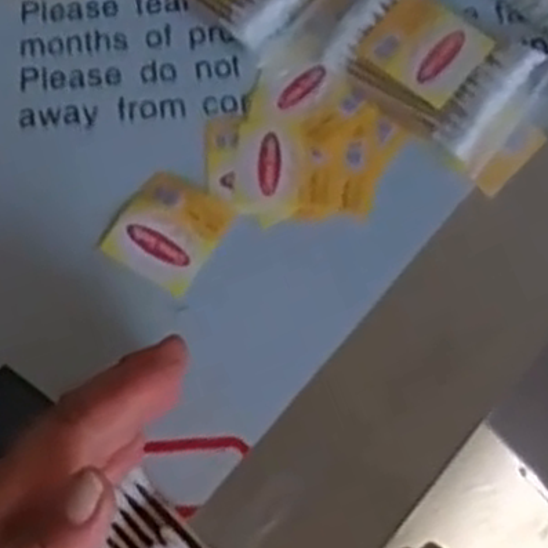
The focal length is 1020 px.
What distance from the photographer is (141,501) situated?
365mm

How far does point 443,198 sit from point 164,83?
127 mm

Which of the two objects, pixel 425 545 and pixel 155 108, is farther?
pixel 425 545

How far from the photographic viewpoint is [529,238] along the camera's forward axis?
16.60 inches

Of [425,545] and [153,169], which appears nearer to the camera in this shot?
[153,169]

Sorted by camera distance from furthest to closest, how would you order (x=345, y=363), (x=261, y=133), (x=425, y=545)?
(x=425, y=545) → (x=261, y=133) → (x=345, y=363)

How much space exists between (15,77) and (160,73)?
6.4 cm

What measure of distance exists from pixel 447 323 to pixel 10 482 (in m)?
0.182

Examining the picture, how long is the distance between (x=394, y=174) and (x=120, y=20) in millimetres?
141

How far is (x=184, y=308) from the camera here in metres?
0.398

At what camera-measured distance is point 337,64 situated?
0.430 meters

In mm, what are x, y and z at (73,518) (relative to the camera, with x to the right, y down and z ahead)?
(-56, 68, 289)

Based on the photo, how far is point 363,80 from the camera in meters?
0.428

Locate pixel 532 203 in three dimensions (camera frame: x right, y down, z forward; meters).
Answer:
(0.104, -0.029, 0.426)

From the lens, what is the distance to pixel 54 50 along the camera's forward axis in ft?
1.441

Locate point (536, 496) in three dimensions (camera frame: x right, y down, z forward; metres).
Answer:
(0.200, 0.169, 0.833)

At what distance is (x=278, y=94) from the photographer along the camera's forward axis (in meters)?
0.435

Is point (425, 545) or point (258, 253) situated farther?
point (425, 545)

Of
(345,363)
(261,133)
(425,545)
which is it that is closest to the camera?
(345,363)

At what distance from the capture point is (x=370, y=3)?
0.428 meters

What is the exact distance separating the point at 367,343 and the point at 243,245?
0.202ft

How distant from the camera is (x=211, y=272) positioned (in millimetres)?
402

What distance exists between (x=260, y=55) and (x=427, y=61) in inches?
2.78
